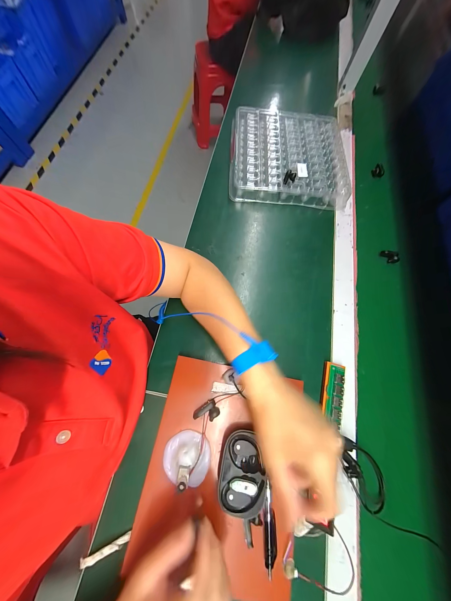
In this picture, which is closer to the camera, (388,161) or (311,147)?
(311,147)

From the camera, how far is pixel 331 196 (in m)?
0.43

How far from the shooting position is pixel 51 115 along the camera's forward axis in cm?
120.9

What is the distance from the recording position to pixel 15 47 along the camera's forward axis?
3.276 feet

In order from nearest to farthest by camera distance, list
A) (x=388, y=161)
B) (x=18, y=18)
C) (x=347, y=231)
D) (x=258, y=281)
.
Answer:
1. (x=258, y=281)
2. (x=347, y=231)
3. (x=388, y=161)
4. (x=18, y=18)

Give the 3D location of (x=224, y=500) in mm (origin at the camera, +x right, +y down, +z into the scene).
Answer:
(-2, 241, 239)

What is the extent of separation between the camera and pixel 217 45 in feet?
3.46

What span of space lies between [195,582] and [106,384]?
0.629 feet

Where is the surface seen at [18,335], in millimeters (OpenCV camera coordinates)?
(-166, 28, 159)

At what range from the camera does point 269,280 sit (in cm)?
38.1

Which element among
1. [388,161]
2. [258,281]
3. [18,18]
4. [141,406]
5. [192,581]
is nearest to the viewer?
[192,581]

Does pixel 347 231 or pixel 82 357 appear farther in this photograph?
pixel 347 231

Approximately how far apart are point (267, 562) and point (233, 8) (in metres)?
1.72

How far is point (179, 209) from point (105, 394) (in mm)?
1288

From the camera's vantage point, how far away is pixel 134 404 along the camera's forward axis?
273 millimetres

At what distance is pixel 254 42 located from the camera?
2.411 feet

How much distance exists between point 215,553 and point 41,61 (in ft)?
6.83

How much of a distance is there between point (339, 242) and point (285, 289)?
0.16 meters

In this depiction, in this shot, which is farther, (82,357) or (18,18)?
(18,18)

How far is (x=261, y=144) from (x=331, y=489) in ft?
1.99

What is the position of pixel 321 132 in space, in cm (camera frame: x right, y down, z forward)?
(23.3, -41.0, 48.3)

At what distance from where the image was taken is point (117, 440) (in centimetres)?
24.9

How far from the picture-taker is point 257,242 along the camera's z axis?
1.342 ft
